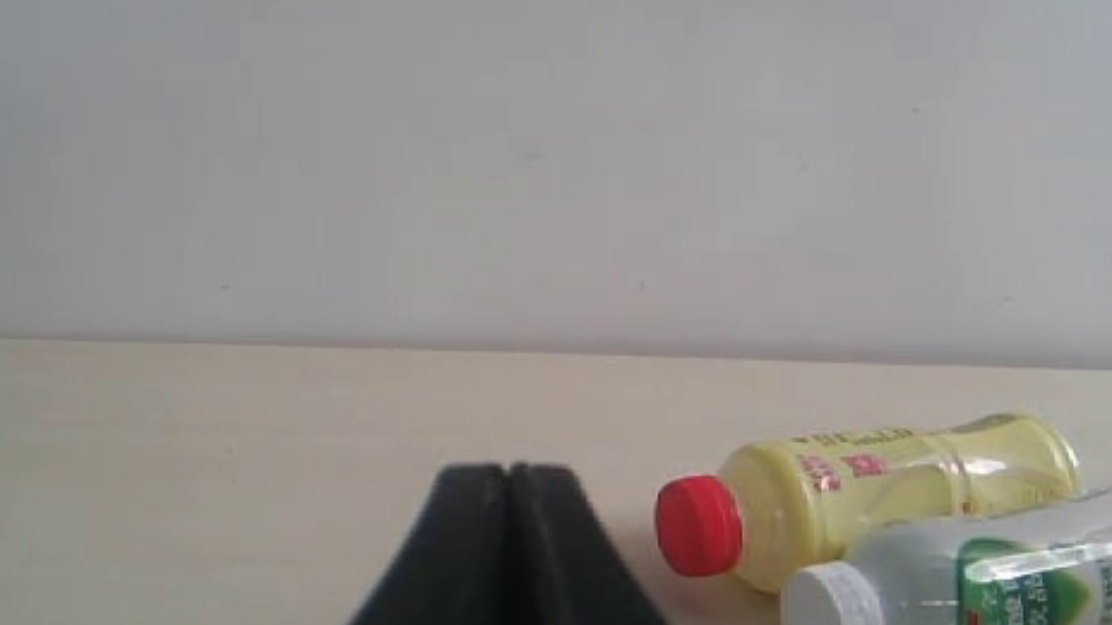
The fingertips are 23.5 centimeters off the table.
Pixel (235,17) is 19.1 centimeters above the table.
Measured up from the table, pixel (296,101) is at 14.6 centimeters.
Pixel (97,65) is 15.9 centimeters above the table.
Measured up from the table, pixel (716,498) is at 4.8 centimeters.
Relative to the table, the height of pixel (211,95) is 14.6 centimeters.
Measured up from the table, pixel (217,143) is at 11.9 centimeters.
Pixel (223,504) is 0.0 centimeters above the table.
